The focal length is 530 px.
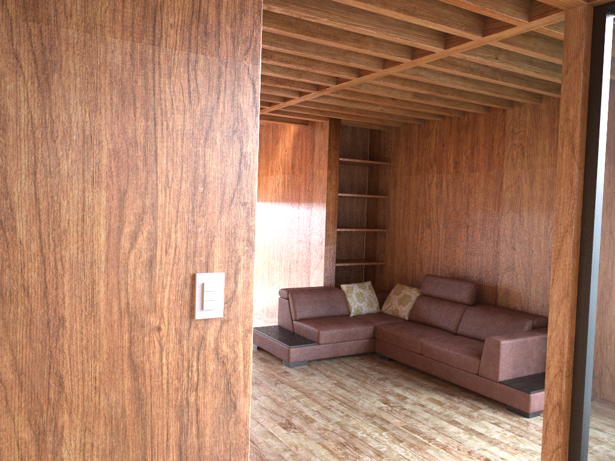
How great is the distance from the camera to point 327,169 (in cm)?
562

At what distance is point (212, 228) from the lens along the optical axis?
1.46 metres

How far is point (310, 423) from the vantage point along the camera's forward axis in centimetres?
338

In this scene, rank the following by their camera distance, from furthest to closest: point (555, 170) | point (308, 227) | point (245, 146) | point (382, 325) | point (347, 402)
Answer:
point (308, 227) > point (382, 325) > point (555, 170) > point (347, 402) > point (245, 146)

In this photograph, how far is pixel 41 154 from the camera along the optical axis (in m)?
1.23

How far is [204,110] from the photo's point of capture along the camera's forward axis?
143 cm

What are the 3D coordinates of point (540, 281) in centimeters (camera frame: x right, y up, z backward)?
(185, -40, -439)

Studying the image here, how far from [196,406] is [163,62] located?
0.92 meters

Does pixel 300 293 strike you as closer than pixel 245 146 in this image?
No

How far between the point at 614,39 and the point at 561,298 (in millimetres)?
1153

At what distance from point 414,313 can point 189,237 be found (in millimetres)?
3999

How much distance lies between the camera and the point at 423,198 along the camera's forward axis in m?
5.58

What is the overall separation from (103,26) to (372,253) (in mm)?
5215

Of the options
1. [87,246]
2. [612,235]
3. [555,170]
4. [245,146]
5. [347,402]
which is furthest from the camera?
[555,170]

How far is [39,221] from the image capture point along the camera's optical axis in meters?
1.24

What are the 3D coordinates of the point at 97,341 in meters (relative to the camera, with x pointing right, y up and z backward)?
(-0.54, -0.27, -1.32)

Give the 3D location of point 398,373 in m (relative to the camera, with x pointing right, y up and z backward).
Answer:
(0.69, -1.18, -4.48)

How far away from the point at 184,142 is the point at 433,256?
14.3 feet

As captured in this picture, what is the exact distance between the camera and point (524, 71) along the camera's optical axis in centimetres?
344

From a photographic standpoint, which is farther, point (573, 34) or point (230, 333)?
point (573, 34)

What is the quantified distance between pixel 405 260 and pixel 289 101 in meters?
2.22

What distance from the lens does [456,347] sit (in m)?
4.19

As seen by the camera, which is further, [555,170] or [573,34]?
[555,170]
